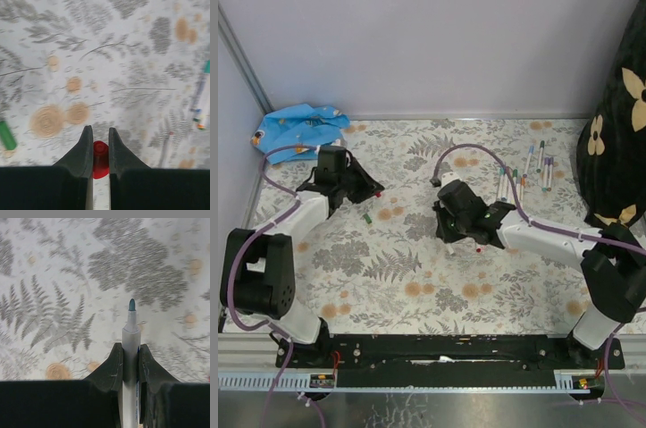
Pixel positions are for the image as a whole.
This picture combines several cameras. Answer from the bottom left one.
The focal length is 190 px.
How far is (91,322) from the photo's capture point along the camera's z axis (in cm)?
24.5

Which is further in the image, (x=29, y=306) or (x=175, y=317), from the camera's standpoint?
(x=29, y=306)

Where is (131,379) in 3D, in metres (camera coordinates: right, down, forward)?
(0.020, 0.041, 0.137)

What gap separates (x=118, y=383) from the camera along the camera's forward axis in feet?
0.26

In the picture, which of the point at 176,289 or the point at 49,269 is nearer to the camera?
the point at 176,289

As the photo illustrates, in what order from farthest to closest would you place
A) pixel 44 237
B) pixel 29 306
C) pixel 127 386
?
pixel 29 306 → pixel 44 237 → pixel 127 386

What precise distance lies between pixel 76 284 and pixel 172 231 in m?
0.13

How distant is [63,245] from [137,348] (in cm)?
17.4

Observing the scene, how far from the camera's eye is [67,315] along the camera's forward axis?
0.26 m

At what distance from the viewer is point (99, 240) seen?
0.23 m

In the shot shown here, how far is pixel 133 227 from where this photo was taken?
0.21 m

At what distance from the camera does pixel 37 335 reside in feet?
0.90

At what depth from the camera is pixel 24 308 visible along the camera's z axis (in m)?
0.28

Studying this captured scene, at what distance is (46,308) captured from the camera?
264 mm

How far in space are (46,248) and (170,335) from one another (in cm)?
18.8

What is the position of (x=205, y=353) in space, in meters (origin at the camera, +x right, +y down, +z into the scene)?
(0.116, 0.036, 0.202)

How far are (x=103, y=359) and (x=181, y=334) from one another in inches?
4.05
